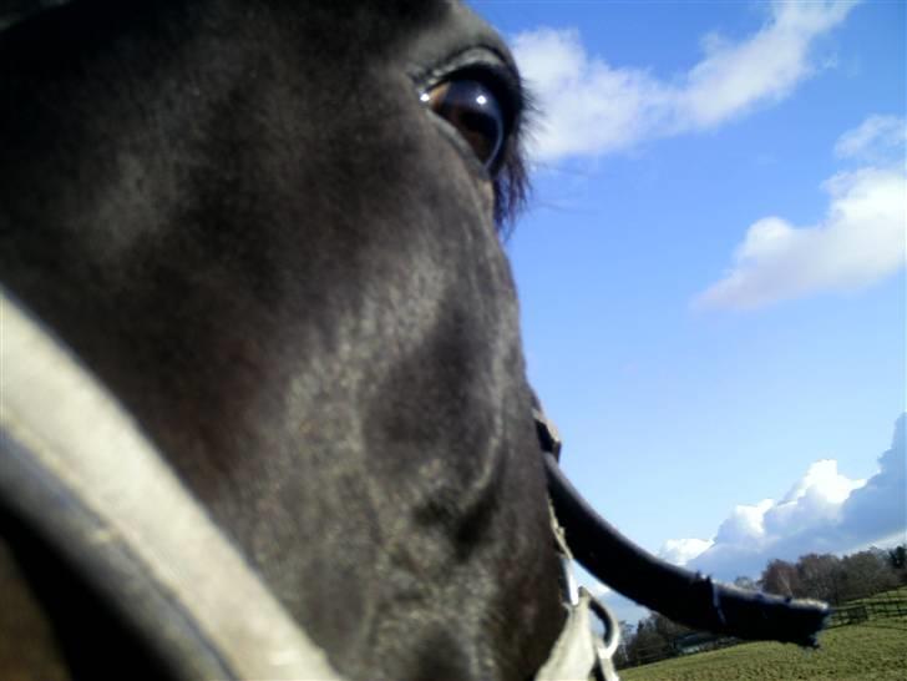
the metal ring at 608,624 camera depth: 74.5 cm
